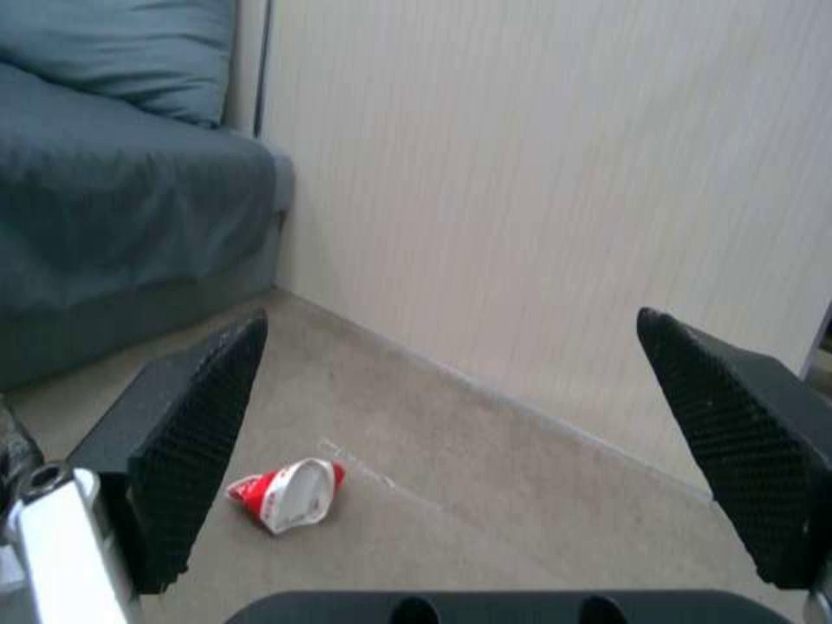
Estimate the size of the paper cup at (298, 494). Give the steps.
True span ~ 13.4 cm
Edge pixels: (246, 511), (343, 480)
Span in the image = sqrt((343 - 246)**2 + (511 - 480)**2) = 102 px
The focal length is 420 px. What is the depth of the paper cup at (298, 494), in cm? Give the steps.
Depth = focal length * true span / span in the image = 420 * 13.4 / 102 = 55.2 cm
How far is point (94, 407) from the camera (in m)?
0.646
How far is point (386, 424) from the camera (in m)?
0.830
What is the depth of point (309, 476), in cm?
57.3
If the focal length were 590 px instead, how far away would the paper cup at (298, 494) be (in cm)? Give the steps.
Depth = focal length * true span / span in the image = 590 * 13.4 / 102 = 77.5 cm
